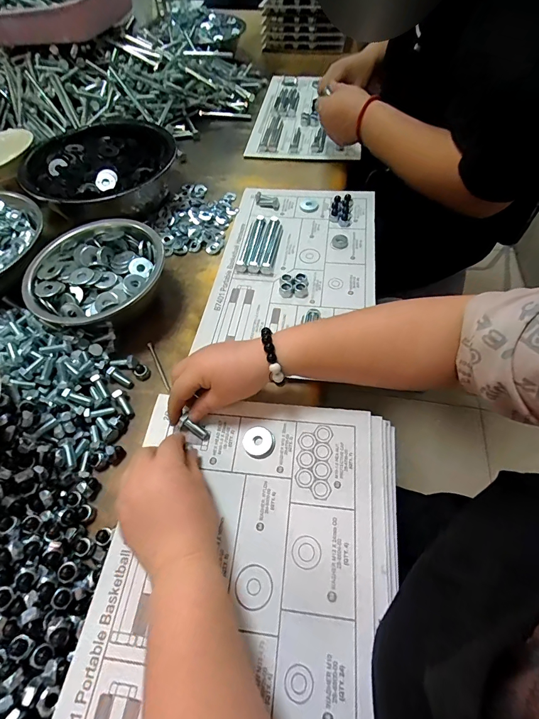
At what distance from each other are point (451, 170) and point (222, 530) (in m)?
0.554

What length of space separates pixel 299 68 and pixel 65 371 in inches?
44.54

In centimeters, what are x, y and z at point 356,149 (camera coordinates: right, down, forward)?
(16.0, -38.7, 66.1)

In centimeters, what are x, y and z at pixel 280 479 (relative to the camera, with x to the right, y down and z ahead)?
(1.0, 11.3, 33.6)

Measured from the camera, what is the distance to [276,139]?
2.367 feet

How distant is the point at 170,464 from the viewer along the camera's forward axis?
0.284m

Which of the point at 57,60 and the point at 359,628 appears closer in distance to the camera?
the point at 359,628

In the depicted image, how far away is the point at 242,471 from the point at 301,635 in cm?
13.4

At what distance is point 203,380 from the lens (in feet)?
1.090

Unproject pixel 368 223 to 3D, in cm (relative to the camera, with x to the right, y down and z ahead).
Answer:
(15.6, -21.4, 56.6)

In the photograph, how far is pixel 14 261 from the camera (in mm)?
514

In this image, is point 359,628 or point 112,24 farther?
point 112,24

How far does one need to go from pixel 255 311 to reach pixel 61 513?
0.308 m

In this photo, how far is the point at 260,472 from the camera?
341 millimetres

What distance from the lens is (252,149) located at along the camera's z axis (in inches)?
27.90

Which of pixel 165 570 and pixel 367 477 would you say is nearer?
pixel 165 570

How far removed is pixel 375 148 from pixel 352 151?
75mm

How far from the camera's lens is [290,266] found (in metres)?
0.527

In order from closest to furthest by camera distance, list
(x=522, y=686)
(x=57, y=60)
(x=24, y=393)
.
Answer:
1. (x=522, y=686)
2. (x=24, y=393)
3. (x=57, y=60)

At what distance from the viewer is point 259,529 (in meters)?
0.315

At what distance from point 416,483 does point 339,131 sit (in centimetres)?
95.6

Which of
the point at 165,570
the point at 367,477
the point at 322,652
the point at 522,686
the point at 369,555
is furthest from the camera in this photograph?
the point at 367,477

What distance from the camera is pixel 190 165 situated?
0.699 m
